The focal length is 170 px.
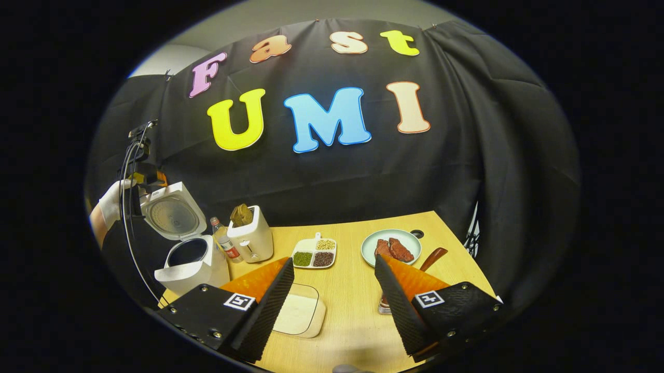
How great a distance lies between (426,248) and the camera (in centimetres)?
48.0

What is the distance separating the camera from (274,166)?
0.739 metres

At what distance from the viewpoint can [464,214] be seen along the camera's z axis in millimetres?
727

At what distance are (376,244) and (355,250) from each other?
79mm

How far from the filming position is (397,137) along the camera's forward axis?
68.3 centimetres

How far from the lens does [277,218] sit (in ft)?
2.730

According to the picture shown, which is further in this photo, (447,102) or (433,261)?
(447,102)

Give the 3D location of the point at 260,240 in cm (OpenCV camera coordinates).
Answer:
(-24.6, 19.3, 51.1)

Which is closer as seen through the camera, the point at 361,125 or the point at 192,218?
the point at 192,218

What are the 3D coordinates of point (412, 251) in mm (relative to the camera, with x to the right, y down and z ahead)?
(260, 227, 471)

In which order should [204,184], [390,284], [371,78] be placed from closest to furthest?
[390,284] < [371,78] < [204,184]

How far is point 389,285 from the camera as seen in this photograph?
9.8 centimetres

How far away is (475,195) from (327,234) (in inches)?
32.44

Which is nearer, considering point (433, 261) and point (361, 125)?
point (433, 261)

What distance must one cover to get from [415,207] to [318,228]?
1.679ft

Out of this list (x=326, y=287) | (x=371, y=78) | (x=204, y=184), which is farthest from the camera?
(x=204, y=184)

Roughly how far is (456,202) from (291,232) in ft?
2.809

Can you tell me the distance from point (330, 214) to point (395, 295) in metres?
0.744

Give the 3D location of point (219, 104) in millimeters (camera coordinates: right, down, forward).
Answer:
(-580, -495, 601)

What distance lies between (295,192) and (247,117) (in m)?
0.481

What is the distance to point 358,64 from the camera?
565 millimetres

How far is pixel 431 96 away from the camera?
594mm

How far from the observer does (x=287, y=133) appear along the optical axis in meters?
0.687
